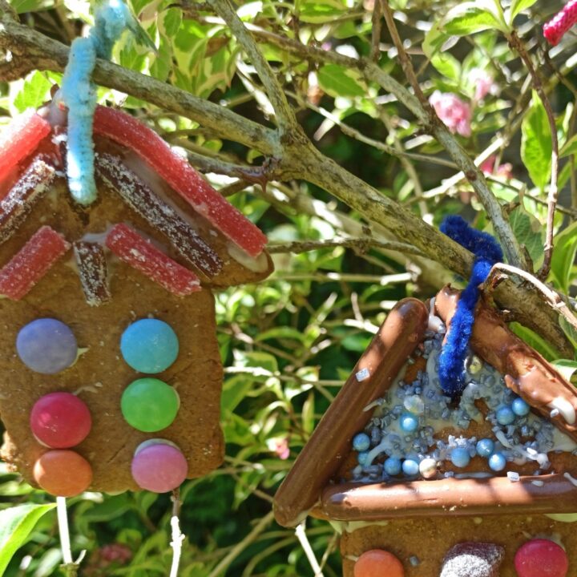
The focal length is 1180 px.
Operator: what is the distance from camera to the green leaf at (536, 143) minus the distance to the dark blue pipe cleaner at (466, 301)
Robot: Roughly 2.8 inches.
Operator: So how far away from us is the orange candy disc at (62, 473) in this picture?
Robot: Roughly 12.8 inches.
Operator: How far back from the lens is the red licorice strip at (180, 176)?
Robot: Roughly 12.0 inches.
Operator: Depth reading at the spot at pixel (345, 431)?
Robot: Roughly 12.3 inches.
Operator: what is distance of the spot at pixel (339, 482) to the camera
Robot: Roughly 12.5 inches.
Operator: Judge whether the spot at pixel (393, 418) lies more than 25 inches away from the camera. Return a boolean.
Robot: False
